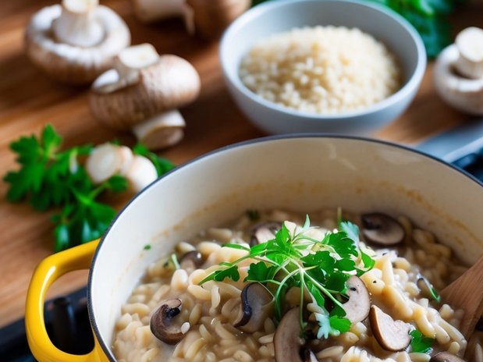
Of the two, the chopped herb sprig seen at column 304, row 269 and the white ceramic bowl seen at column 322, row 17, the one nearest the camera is the chopped herb sprig.
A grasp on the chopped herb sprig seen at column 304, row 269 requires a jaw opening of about 6.5 centimeters.
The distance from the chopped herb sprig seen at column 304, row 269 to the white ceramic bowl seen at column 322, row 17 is 35.3 centimeters.
